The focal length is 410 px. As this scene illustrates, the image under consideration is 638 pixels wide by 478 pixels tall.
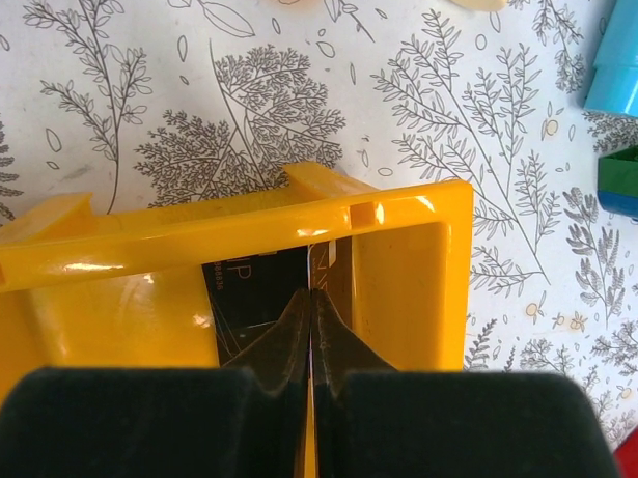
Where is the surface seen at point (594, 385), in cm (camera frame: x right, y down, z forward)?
(19.8, 10.5, 28.9)

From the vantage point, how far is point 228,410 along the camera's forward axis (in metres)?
0.032

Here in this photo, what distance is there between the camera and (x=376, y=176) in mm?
192

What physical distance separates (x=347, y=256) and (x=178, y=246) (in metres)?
0.102

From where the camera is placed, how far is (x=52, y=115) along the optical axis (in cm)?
14.8

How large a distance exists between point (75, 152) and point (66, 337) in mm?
79

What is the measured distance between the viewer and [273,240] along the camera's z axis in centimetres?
10.3

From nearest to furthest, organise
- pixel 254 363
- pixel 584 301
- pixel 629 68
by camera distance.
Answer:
pixel 254 363 → pixel 629 68 → pixel 584 301

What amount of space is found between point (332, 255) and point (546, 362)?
0.592 feet

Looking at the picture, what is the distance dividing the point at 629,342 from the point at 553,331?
0.245 feet

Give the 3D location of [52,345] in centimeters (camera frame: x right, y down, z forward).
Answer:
(-11.5, 4.6, 17.1)

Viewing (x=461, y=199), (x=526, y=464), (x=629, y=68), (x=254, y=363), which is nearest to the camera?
(x=526, y=464)

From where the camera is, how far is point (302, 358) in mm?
86

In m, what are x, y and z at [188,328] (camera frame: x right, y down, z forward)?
(-0.059, 0.040, 0.182)

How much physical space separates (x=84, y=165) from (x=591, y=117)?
24.7 centimetres

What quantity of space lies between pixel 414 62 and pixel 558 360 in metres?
0.217

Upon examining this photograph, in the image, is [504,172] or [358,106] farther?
[504,172]

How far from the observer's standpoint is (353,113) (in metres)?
0.180

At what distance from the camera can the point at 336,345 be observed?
9.2cm

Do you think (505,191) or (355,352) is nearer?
(355,352)

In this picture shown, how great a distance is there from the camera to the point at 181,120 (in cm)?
16.1

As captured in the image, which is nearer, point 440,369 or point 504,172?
point 440,369

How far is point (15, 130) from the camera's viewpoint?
14.6 cm
